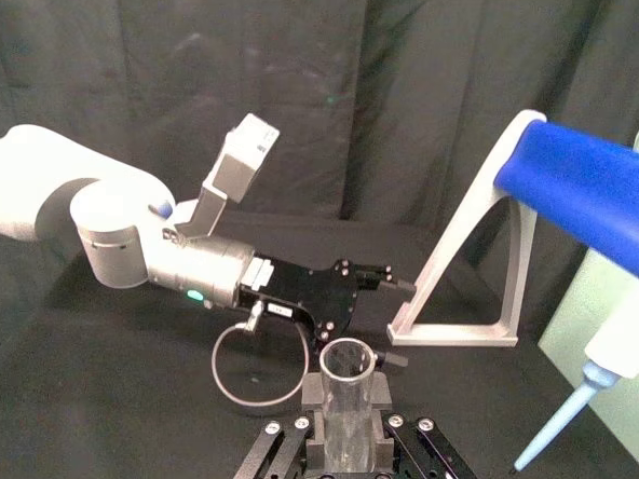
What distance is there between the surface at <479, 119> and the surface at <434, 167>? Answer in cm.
11.3cm
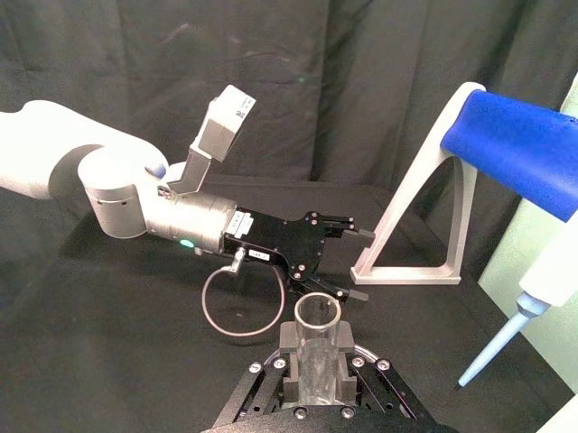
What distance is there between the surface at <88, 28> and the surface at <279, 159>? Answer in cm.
44.1cm
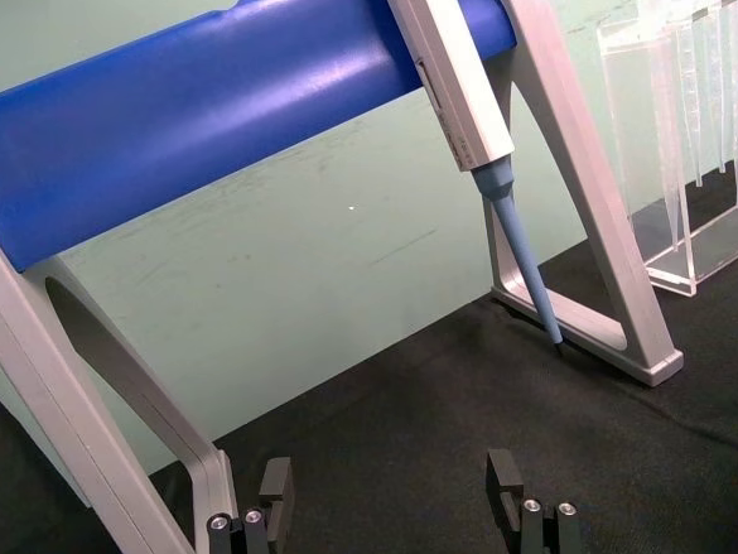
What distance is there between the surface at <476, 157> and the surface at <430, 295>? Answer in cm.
58.5cm
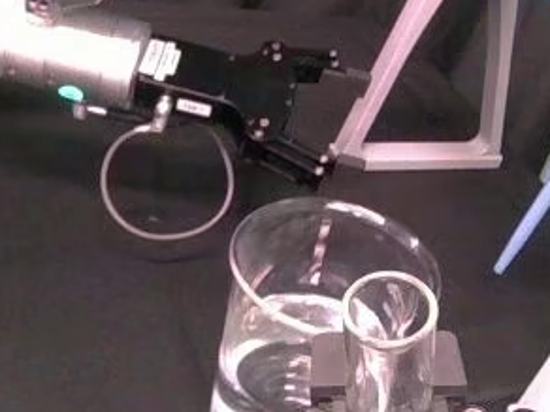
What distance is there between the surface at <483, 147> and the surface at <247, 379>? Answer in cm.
42.3cm
